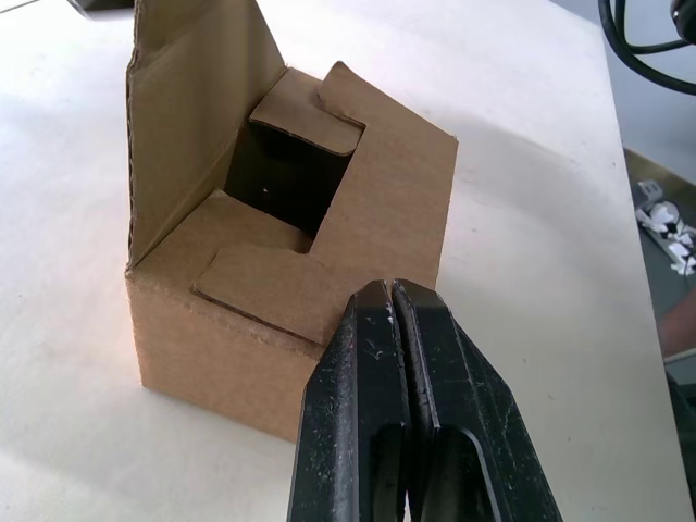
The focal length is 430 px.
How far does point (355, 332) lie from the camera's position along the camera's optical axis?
0.232ft

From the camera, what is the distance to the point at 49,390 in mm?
123

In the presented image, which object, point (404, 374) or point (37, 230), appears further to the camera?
point (37, 230)

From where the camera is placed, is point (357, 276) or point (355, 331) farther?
point (357, 276)

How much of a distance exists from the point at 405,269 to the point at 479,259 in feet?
0.35

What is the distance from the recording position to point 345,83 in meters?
0.14

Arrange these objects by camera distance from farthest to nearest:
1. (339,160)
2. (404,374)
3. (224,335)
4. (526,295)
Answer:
(526,295) → (339,160) → (224,335) → (404,374)

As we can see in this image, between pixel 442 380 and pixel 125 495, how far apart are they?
0.331 feet

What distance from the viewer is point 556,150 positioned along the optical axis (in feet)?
0.97

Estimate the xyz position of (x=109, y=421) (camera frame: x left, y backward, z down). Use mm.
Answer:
(69, -122, 47)

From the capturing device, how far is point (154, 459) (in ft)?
0.39

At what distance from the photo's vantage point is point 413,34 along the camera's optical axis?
0.33 metres

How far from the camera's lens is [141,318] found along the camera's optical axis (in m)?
0.10

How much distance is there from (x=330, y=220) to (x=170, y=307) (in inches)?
1.71

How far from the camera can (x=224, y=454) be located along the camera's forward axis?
0.406 ft

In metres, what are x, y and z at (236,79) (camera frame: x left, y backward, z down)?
(0.030, -0.115, -0.048)

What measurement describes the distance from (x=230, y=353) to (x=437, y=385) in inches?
2.29

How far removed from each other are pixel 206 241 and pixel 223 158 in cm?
3.3

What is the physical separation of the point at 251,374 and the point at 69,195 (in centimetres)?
11.6

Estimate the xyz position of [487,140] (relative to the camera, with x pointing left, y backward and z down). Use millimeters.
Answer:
(-89, -276, -76)

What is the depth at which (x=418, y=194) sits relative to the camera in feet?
0.43

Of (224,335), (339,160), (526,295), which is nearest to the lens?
(224,335)
